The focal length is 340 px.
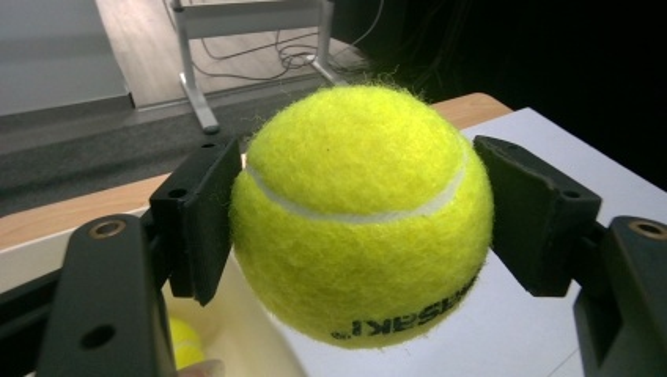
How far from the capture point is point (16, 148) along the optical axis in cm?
131.5

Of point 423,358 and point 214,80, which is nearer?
point 423,358

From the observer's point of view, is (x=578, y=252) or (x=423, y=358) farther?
(x=423, y=358)

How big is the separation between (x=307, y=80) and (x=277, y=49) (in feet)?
1.41

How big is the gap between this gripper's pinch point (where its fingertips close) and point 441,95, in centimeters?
161.0

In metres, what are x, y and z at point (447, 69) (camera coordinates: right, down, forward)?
(0.525, -0.546, 1.561)

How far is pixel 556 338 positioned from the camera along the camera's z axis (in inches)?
12.53

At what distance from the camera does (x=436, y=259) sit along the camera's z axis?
0.06 metres

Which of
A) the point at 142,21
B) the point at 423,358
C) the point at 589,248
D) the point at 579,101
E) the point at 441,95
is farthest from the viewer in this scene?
the point at 142,21

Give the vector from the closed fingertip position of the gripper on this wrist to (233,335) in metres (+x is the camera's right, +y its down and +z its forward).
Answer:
(-0.084, 0.121, 0.162)

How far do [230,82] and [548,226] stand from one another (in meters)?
1.98

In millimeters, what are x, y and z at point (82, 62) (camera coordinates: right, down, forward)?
(-995, -504, 1344)

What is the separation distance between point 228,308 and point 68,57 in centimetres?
153.8

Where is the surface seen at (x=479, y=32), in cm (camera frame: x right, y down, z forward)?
(61.7, -66.3, 143.4)

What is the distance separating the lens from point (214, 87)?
1.81m

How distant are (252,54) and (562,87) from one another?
1685 mm

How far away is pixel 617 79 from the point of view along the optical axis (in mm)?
1021

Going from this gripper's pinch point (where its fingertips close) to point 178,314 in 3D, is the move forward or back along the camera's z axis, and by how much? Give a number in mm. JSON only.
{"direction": "forward", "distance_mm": 145}

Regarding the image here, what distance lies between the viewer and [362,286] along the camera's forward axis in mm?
60

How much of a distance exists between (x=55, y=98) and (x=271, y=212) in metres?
1.78

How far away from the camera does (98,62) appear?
1.37 meters

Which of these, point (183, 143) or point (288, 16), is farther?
point (288, 16)

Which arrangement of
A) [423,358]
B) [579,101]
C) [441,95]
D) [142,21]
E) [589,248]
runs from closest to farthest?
[589,248], [423,358], [579,101], [441,95], [142,21]

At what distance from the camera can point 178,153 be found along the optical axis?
141.1 cm

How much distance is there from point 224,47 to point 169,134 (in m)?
0.93

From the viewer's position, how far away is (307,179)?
0.06m

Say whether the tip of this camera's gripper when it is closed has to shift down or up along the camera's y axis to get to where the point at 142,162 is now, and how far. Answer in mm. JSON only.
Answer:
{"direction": "up", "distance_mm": 99}
